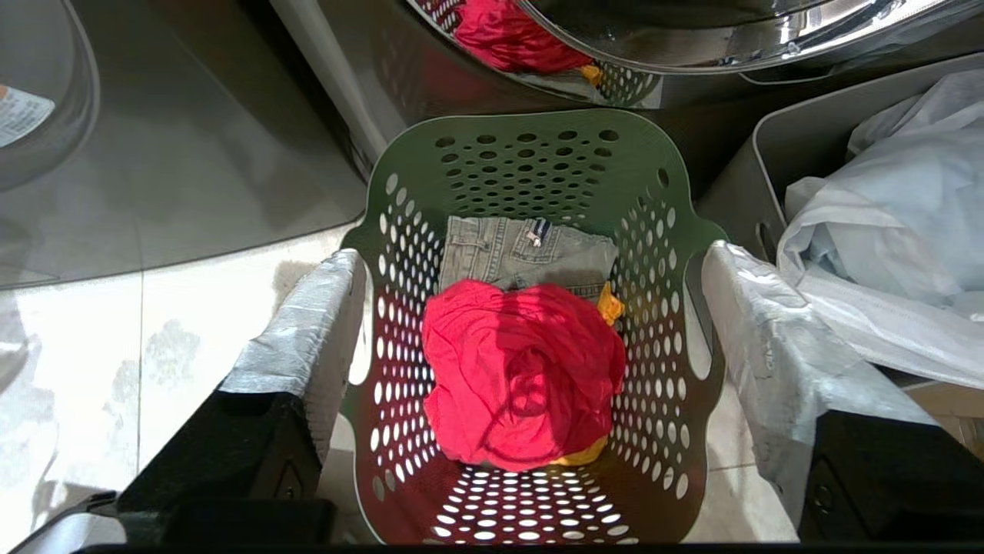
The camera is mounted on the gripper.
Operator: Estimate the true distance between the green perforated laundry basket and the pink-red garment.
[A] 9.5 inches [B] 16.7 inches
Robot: A
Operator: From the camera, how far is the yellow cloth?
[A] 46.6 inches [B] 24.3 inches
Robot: B
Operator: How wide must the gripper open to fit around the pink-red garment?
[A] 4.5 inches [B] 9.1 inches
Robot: B
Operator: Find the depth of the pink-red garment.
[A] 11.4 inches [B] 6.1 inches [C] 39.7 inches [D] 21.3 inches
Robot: D
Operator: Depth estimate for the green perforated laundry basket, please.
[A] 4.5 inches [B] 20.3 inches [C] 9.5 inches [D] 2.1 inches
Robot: B
